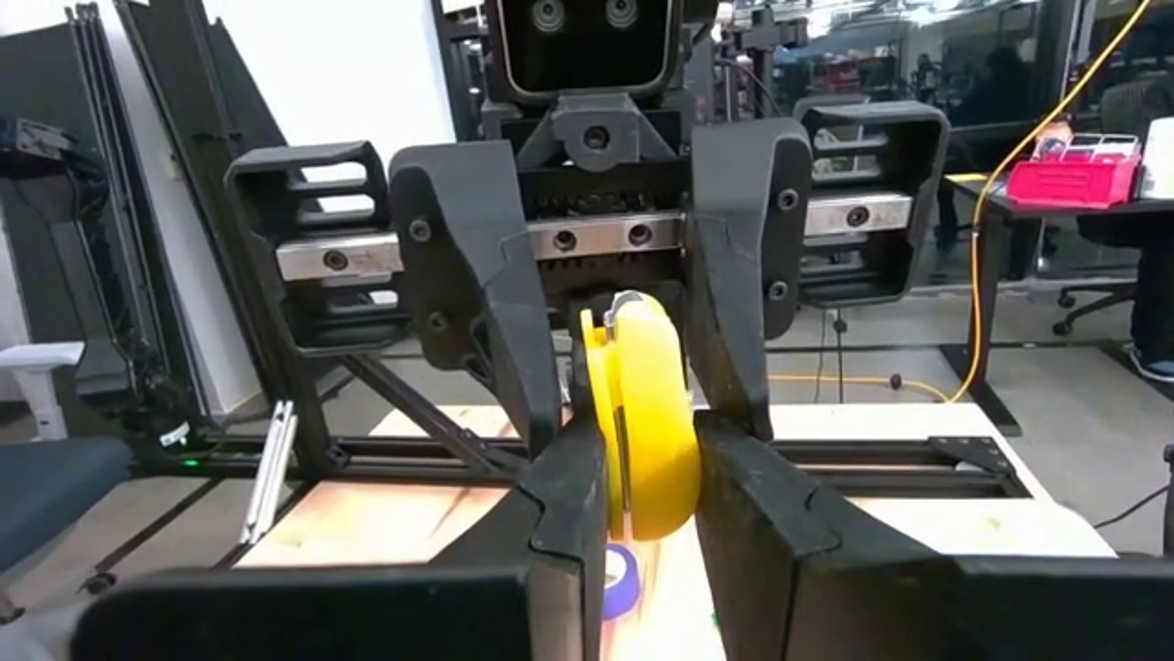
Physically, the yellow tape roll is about 4cm in length.
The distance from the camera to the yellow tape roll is 10cm.
